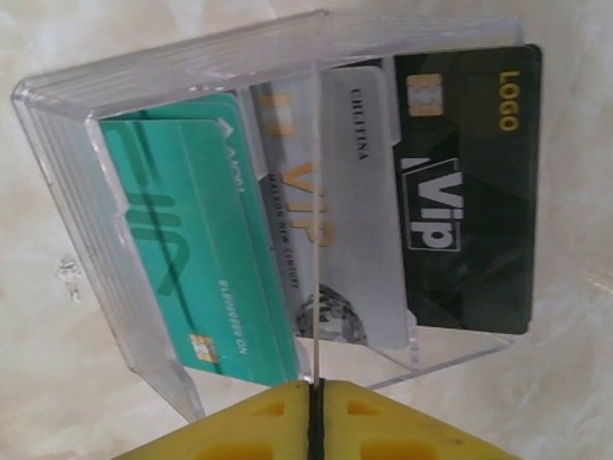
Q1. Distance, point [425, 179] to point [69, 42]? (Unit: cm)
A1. About 10.4 cm

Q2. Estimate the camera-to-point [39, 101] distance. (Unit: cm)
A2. About 14.3 cm

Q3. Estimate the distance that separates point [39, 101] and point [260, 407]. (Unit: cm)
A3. About 11.0 cm

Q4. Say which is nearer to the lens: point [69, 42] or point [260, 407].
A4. Point [260, 407]

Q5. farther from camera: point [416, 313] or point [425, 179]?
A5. Point [416, 313]

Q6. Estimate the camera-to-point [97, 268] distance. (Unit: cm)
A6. About 17.0 cm

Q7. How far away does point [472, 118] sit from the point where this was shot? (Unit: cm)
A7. About 13.2 cm

